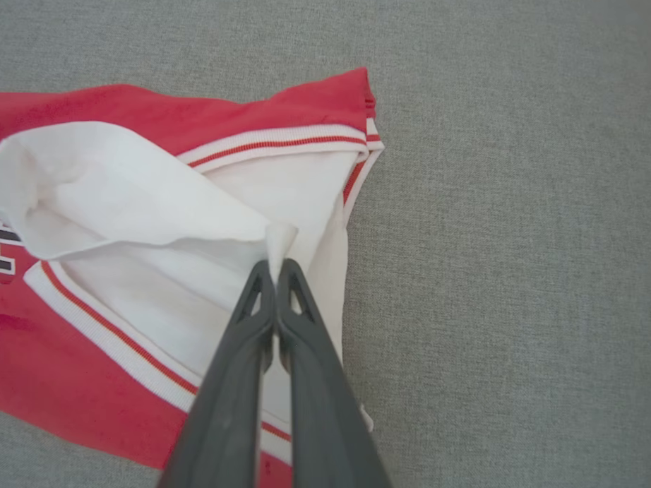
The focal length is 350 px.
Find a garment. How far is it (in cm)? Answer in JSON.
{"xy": [78, 210], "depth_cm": 15.7}
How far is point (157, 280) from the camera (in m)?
0.159
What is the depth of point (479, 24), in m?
0.220
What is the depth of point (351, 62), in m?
0.206
